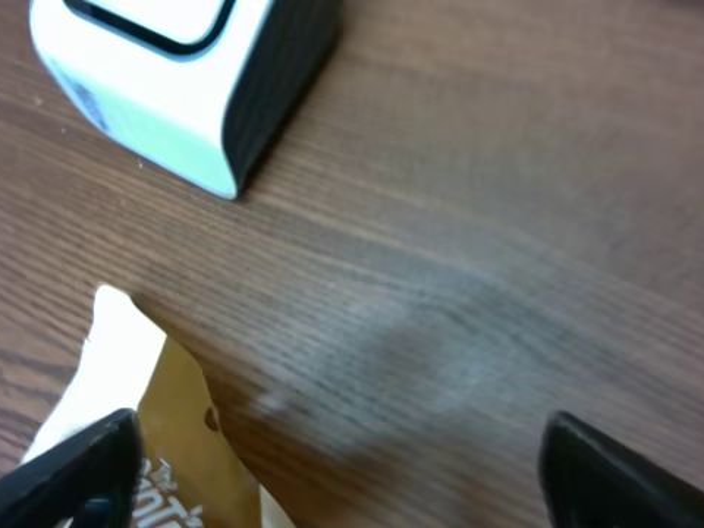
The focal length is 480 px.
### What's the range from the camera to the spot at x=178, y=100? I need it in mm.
152

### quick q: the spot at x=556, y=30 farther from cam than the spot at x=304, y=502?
yes

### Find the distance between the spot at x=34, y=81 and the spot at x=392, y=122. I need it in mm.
183

